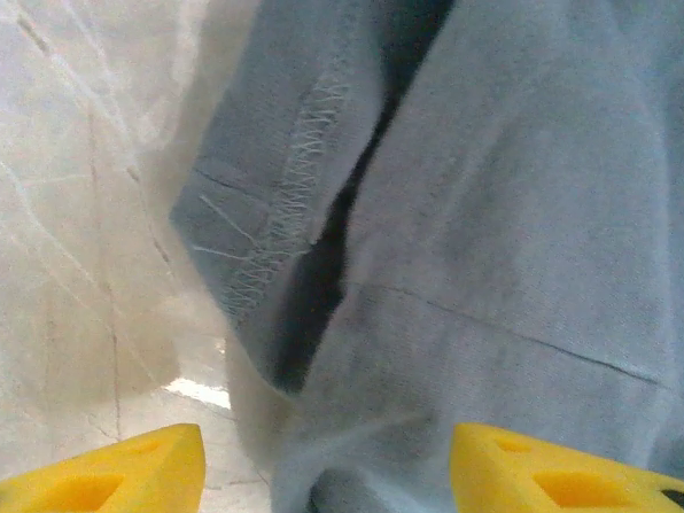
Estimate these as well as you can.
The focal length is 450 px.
Question: How far in front of the end effector tip, along its axis, is the seam stitching at 295,172 (cm)? Answer in JSON.
Answer: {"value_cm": 1.5}

Question: Alignment to the seam stitching at 295,172, two components please: lateral and vertical. [cm] Answer in JSON. Positive means right and up.
Answer: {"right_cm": -0.6, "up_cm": 5.3}

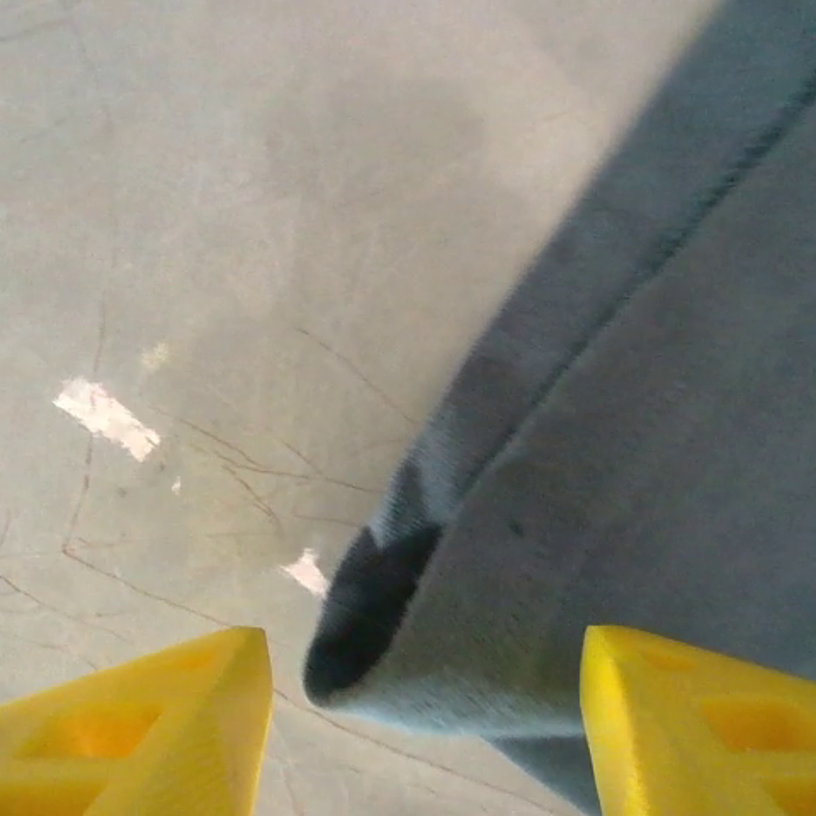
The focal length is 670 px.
Question: How far in front of the end effector tip, along its axis, is the t-shirt at 770,340 (cm)? Answer in JSON.
Answer: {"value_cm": 2.7}

Question: Alignment to the t-shirt at 770,340, two components please: lateral and vertical. [cm] Answer in JSON. Positive means right and up.
Answer: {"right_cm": 5.2, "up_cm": 3.8}

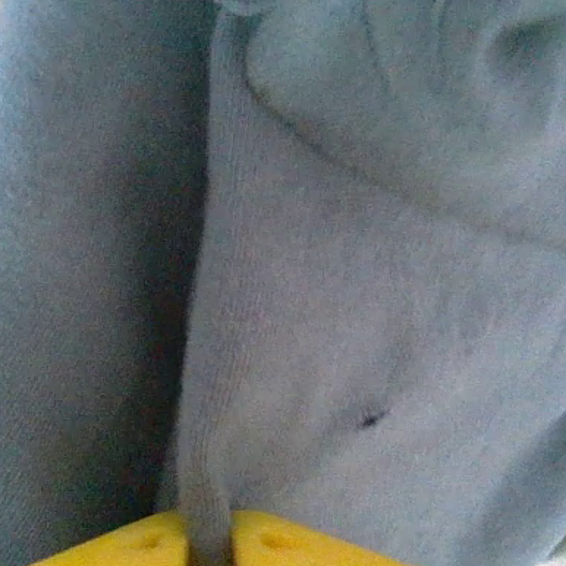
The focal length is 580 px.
Question: How far in front of the end effector tip, along its axis, is the t-shirt at 362,336 (cm)? Answer in JSON.
Answer: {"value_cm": 3.6}

Question: Alignment to the t-shirt at 362,336, two components please: lateral and vertical. [cm] Answer in JSON. Use signs: + is right and up.
Answer: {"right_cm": 3.1, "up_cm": 1.8}

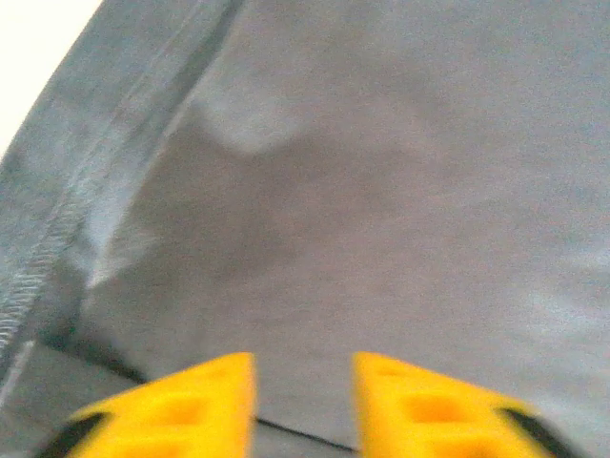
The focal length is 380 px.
Question: How far in front of the end effector tip, along its axis, is the stitched hem at 57,239 (cm)? Answer in JSON.
Answer: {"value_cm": 1.9}

Question: Alignment to the stitched hem at 57,239, two components please: lateral and vertical. [cm] Answer in JSON. Positive means right and up.
Answer: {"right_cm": -6.5, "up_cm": 2.7}

